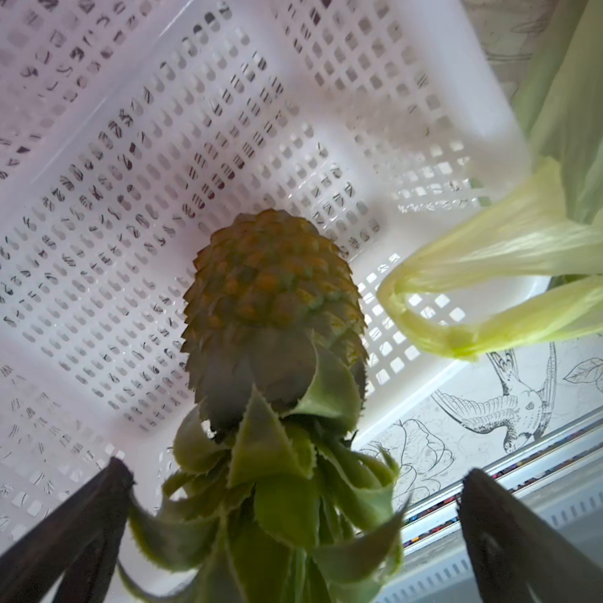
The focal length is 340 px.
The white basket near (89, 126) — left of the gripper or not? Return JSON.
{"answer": true}
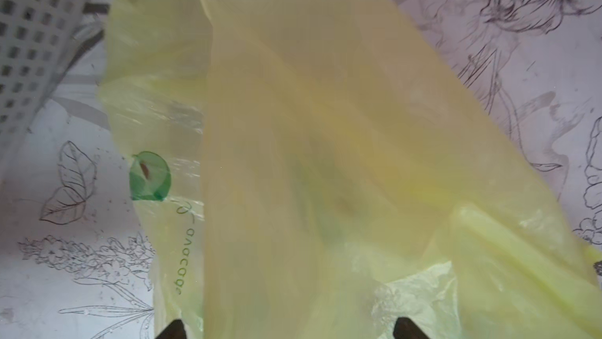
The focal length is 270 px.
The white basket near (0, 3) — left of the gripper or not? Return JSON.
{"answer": true}
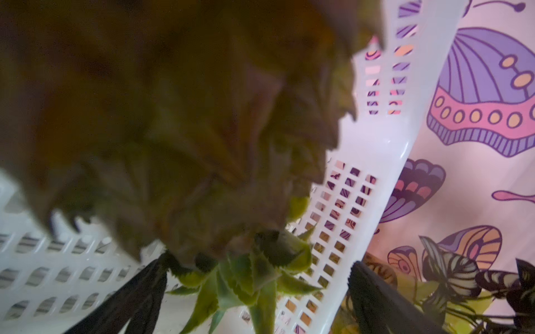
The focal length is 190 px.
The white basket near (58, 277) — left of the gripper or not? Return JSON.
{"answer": true}
